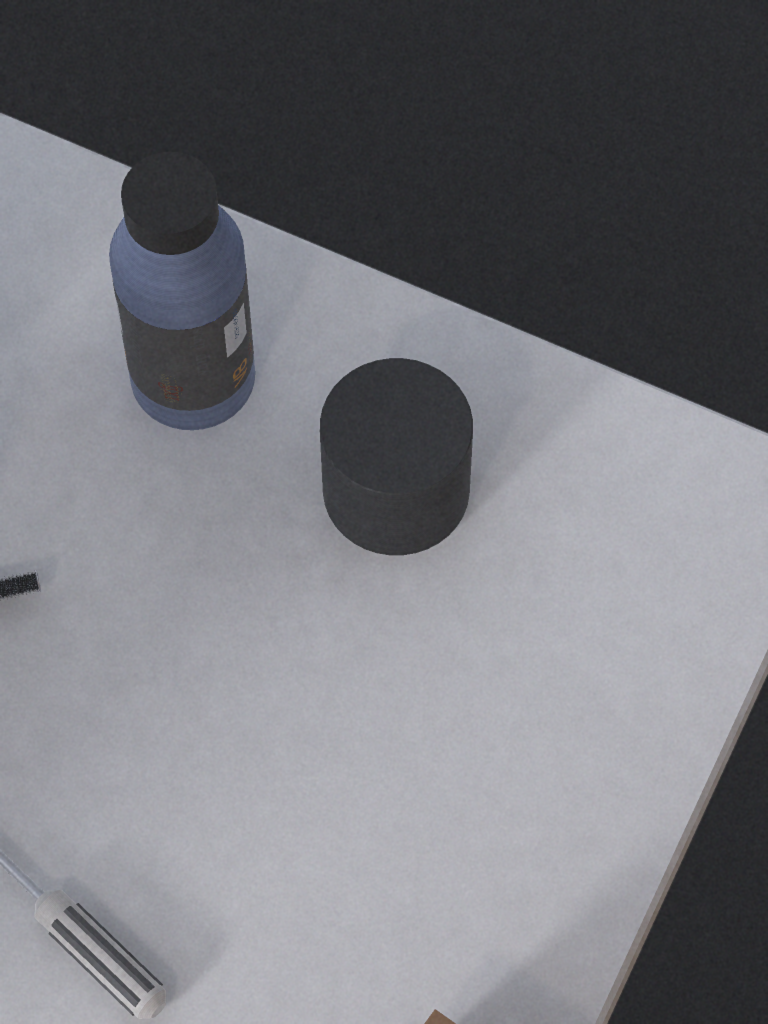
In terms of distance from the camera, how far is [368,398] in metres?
0.962

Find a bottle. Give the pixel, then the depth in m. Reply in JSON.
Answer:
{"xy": [182, 295], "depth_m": 0.931}

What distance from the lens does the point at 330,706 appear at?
0.967 m

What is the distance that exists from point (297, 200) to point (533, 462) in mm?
1042

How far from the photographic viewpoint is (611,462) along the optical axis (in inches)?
39.58

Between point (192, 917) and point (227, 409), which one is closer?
point (192, 917)

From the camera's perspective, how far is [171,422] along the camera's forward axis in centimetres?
100.8

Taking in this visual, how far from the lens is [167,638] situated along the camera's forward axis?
97.8cm

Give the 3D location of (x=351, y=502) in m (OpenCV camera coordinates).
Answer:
(-0.011, -0.003, 0.963)

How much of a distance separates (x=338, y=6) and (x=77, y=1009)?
1280 millimetres

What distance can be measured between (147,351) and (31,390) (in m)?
0.070

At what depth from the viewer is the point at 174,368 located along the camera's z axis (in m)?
0.970

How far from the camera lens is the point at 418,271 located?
6.553ft

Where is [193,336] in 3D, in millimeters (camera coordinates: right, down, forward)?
(-62, -57, 951)

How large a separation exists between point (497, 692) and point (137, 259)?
0.187 meters

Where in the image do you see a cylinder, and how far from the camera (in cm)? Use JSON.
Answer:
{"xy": [396, 456], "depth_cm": 95.2}

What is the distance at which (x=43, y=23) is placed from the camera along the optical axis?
2086 mm

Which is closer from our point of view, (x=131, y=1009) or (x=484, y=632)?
(x=131, y=1009)
